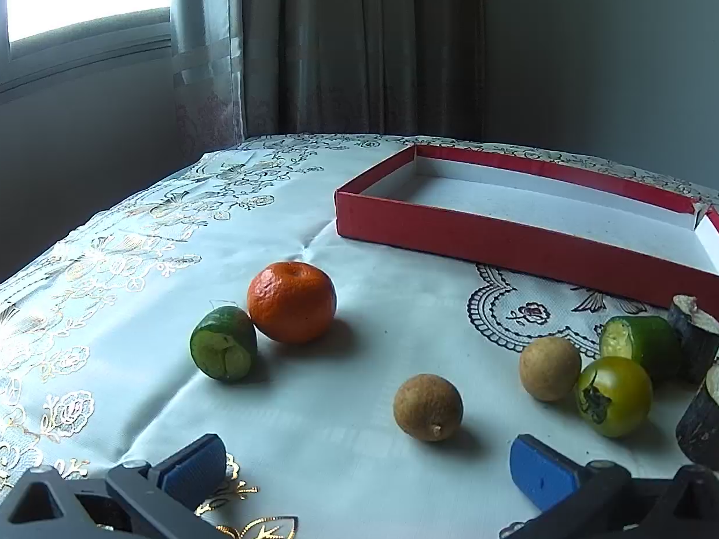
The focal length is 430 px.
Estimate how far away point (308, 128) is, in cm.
73.9
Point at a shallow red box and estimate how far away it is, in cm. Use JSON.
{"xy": [549, 250], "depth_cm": 24.8}
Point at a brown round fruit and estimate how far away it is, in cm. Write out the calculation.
Position in the image: (428, 408)
Edges: (392, 408), (463, 408)
Size in pixels = 463 - 392 = 71 px
True size ~ 2.7 cm
Distance from the camera = focal length * true size / size in pixels = 430 * 2.7 / 71 = 16.4 cm
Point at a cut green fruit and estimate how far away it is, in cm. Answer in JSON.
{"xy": [224, 343], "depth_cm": 18.7}
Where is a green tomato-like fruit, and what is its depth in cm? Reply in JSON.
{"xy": [615, 396], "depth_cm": 14.8}
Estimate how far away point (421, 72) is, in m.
1.018
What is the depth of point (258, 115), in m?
0.685
